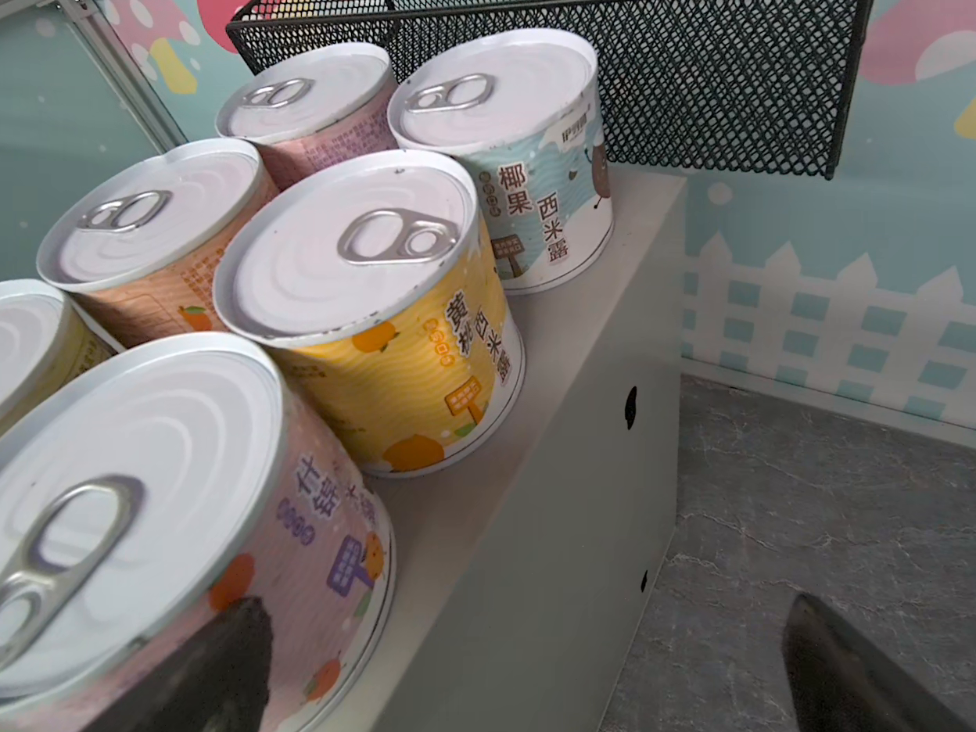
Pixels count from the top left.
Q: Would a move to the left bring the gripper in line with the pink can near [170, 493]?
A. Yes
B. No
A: A
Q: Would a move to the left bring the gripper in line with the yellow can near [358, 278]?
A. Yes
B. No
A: A
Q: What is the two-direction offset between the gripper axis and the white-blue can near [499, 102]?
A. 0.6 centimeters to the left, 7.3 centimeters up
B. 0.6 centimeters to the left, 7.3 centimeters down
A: A
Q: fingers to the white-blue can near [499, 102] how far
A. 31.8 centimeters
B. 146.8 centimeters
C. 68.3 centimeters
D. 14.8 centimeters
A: D
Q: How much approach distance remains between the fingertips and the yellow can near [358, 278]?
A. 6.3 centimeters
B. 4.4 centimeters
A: A
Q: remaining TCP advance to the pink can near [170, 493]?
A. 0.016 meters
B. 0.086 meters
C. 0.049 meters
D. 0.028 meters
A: A
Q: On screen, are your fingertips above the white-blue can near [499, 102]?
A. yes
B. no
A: B
